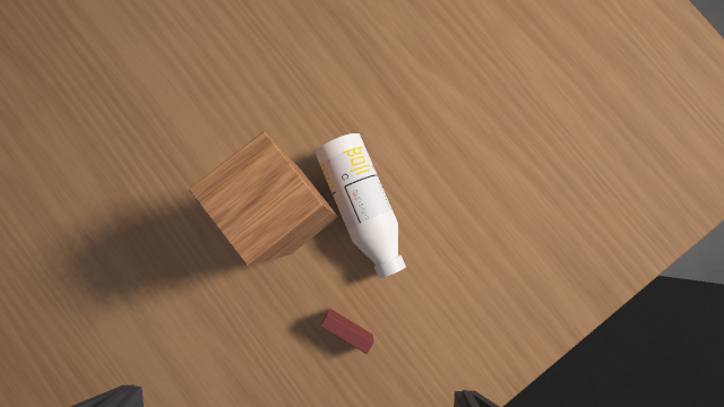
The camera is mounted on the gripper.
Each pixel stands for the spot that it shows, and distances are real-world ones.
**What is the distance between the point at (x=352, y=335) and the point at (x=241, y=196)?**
19.9 cm.

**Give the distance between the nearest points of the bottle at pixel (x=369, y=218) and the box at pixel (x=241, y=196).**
0.4 cm.

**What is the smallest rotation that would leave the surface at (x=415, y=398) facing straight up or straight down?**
0 deg.

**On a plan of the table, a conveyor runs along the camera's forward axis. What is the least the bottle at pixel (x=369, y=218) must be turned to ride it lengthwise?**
20 deg.

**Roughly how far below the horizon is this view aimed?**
85 deg.

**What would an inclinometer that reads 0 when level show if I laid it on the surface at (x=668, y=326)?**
90 deg.

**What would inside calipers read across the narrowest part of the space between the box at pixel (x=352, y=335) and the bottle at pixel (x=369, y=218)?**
5.6 cm.

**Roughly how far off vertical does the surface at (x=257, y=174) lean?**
90 deg.

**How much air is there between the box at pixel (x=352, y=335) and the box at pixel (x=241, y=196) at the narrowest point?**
7.1 cm.

